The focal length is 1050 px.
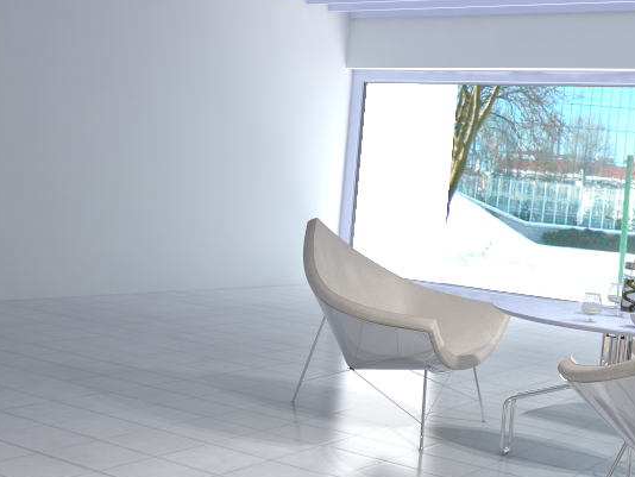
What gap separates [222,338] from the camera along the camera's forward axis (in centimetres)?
585

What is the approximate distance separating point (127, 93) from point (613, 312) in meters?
4.53

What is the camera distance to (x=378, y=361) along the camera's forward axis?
3.87 m

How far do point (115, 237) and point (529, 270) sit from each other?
4.83 meters

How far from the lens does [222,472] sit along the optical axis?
3.19 meters

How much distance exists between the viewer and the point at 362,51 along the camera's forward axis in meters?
9.69

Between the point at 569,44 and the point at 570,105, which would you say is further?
the point at 570,105

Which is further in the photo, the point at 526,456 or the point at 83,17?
the point at 83,17

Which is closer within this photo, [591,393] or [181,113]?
[591,393]

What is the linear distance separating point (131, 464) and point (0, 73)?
3.92 metres

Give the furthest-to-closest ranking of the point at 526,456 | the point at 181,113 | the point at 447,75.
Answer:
the point at 447,75 > the point at 181,113 > the point at 526,456

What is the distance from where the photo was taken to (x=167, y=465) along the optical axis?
3205 mm

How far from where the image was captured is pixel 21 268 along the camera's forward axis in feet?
22.0

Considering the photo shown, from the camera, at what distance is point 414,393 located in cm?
477

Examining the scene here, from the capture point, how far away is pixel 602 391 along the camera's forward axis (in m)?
2.63

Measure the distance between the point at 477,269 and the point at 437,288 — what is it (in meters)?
1.68

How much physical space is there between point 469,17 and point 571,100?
187cm

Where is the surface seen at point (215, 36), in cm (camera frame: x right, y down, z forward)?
(-79, -157, 815)

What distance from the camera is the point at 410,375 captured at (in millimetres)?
5223

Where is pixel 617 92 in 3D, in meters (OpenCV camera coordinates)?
(2.86, -1.40, 10.24)

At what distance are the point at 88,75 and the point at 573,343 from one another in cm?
369

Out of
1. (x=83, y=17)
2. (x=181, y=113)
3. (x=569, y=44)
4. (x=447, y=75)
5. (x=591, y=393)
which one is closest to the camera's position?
(x=591, y=393)

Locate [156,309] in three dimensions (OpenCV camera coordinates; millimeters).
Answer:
(-1047, 463, 6806)
